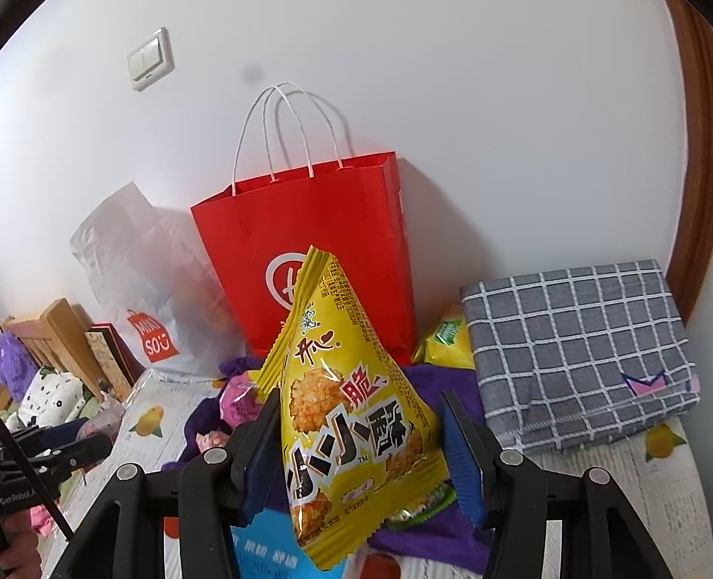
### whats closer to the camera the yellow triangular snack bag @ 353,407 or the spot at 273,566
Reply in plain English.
It's the yellow triangular snack bag @ 353,407.

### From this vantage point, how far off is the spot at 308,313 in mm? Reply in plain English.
That's 94 mm.

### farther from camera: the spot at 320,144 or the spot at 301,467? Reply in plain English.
The spot at 320,144, by depth.

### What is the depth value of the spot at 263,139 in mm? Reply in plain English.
The camera is 368 mm from the spot at 263,139.

